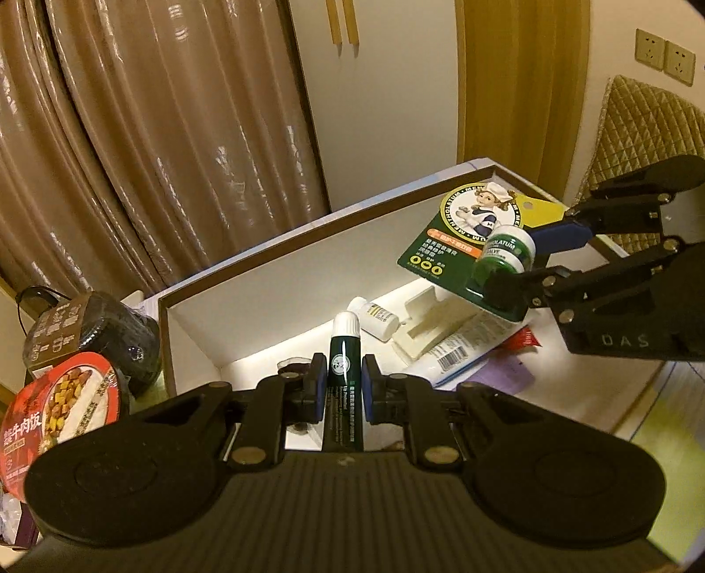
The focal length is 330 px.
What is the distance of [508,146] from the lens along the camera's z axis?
0.584 m

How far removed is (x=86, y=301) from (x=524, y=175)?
2.800 ft

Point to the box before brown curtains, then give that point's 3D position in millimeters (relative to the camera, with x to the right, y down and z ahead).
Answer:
(154, 132), at (-670, -520, 924)

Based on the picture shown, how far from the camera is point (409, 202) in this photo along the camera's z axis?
0.277 m

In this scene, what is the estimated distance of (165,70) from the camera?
81.8cm

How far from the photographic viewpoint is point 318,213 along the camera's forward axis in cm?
144.7

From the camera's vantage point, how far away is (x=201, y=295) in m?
0.241

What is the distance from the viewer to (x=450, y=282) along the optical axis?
0.631ft

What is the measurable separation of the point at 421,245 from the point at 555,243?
0.088 metres

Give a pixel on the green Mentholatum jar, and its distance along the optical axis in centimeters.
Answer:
(507, 251), 16.6 centimeters

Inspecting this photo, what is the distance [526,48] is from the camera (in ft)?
1.429

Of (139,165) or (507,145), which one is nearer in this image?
(507,145)

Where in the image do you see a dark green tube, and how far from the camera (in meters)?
(344,375), 0.136 meters

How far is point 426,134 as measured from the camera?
1.993 feet

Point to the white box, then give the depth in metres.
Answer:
(247, 304), 0.269 metres

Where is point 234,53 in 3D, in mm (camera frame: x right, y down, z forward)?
(-378, -773, 871)

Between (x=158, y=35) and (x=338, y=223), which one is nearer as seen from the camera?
(x=338, y=223)

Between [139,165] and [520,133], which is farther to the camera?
[139,165]

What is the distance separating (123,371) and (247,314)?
0.154m

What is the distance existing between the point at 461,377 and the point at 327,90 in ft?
3.120

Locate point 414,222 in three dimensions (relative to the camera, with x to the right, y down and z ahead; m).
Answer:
(0.063, -0.054, 0.293)

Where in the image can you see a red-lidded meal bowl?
(57, 410)
